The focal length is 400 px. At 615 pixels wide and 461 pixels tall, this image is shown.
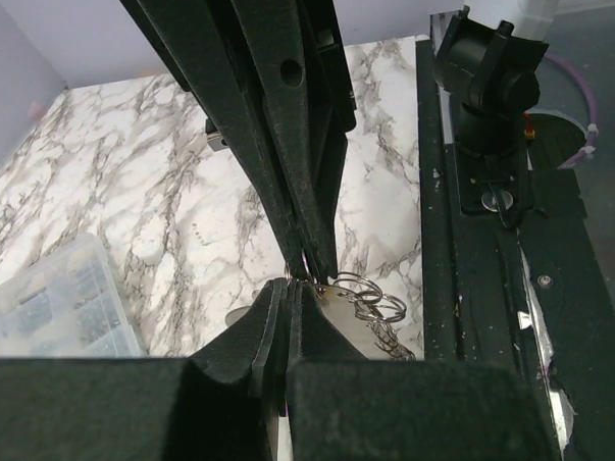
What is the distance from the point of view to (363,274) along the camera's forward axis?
0.403 m

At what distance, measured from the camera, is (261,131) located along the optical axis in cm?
15.1

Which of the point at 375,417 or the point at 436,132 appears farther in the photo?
the point at 436,132

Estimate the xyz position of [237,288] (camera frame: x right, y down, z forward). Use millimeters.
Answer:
(-76, 62, 429)

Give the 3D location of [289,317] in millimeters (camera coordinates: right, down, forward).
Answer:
(-5, 23, 106)

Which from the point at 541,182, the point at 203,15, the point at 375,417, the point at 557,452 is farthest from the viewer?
the point at 541,182

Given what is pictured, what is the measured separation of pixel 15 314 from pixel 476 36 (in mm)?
541

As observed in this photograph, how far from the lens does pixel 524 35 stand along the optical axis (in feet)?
1.091

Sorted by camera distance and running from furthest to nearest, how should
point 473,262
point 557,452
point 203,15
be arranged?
point 473,262, point 557,452, point 203,15

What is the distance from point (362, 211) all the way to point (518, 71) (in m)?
0.198

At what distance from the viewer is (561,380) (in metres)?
0.304

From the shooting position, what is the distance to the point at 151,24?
0.480 ft

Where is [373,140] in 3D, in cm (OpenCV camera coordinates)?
(8.5, -11.6, 51.8)

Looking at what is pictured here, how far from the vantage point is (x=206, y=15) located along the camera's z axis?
0.132 metres

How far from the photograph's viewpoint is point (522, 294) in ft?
1.160

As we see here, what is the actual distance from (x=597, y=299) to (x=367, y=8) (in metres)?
0.544

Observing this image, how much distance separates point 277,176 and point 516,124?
1.129 ft

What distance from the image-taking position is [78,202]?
586 mm

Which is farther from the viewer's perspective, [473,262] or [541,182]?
[541,182]

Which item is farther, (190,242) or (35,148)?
(35,148)

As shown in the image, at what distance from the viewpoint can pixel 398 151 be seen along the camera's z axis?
49.5 centimetres

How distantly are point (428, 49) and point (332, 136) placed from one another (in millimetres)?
504
